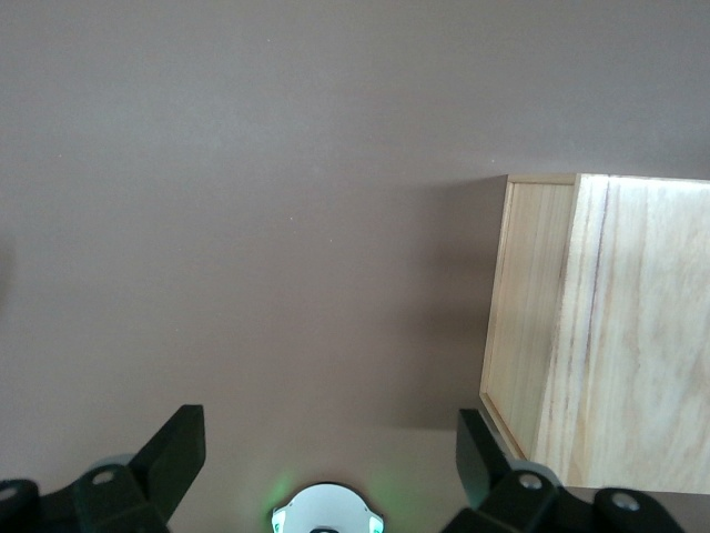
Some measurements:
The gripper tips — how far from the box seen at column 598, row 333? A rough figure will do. about 38 centimetres
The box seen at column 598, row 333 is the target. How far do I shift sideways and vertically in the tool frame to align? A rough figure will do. right: 26 centimetres / down: 3 centimetres
